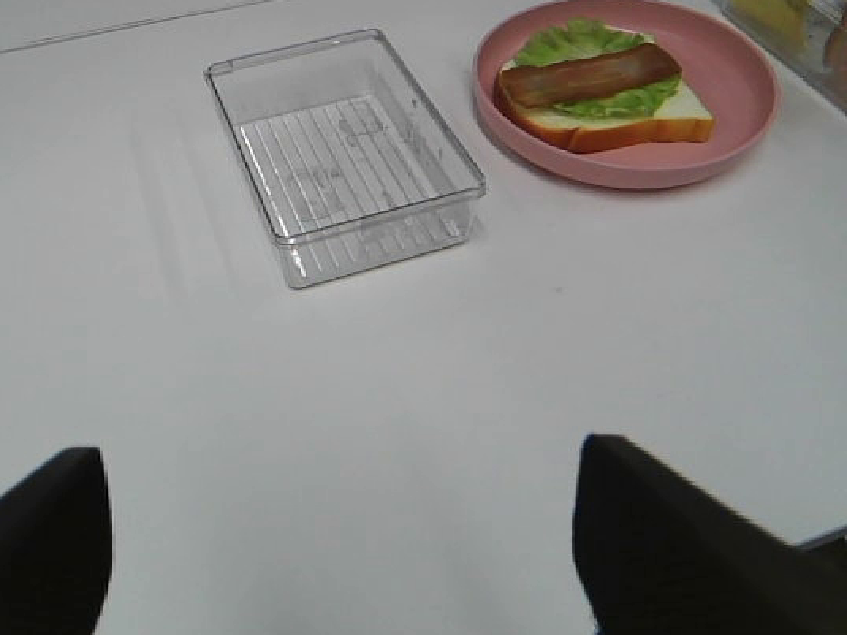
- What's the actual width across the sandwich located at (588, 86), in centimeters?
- Somewhere near 13.1 cm.
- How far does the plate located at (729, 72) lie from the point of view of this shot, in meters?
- Around 0.582 m.
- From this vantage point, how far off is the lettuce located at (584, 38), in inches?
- Looks like 23.5 in.
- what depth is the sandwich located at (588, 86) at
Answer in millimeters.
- It's 551 mm away.
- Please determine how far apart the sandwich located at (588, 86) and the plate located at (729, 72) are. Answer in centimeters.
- Estimated: 11.9 cm.
